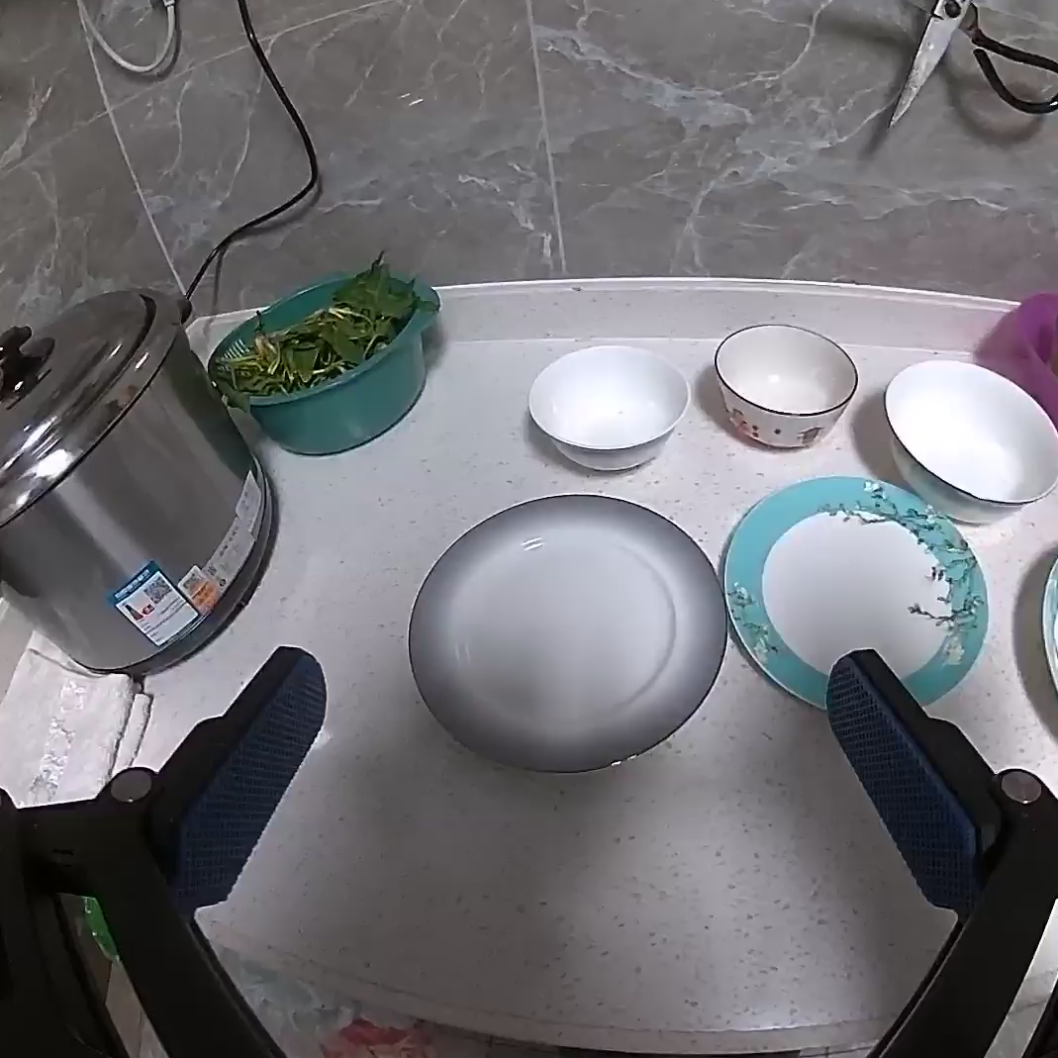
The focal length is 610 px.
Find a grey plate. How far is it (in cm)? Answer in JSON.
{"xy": [565, 632], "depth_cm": 38.3}
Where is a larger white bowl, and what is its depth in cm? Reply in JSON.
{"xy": [973, 439], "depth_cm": 46.2}
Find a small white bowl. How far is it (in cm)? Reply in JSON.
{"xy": [609, 405], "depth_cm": 50.8}
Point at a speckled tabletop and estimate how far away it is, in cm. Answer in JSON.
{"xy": [594, 885], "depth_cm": 27.6}
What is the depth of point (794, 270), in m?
0.530
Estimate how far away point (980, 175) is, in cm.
41.5
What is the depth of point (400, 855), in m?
0.293
